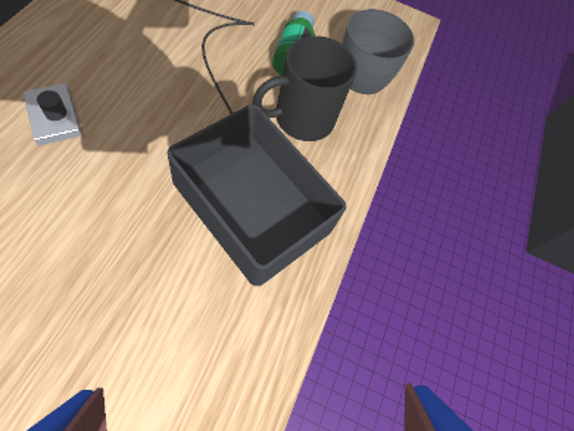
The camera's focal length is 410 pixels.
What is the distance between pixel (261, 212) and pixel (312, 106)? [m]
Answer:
0.128
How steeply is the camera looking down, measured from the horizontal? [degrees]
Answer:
64
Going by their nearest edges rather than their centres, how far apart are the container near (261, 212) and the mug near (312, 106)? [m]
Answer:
0.006
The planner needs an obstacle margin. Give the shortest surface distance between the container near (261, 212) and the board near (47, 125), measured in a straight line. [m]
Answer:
0.114
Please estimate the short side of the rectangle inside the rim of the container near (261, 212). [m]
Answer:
0.105
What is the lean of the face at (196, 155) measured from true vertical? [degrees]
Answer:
1
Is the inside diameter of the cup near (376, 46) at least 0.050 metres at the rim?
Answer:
Yep
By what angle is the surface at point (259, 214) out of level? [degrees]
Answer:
0
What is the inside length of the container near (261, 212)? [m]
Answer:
0.149
